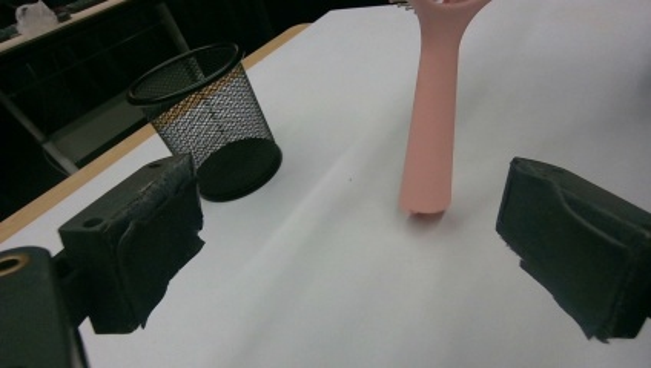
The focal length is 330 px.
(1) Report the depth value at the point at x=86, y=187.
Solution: around 36.0 cm
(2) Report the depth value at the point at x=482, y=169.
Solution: around 22.9 cm
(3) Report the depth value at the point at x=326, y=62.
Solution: around 44.7 cm
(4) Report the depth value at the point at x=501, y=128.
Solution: around 25.8 cm
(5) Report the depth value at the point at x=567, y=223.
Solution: around 7.1 cm
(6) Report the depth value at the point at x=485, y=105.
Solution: around 28.6 cm
